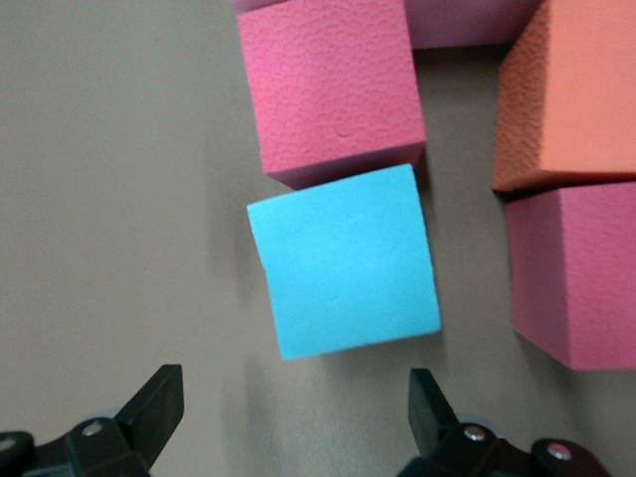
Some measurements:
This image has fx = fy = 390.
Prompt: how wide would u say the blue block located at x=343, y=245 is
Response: Probably around 5.8 cm.

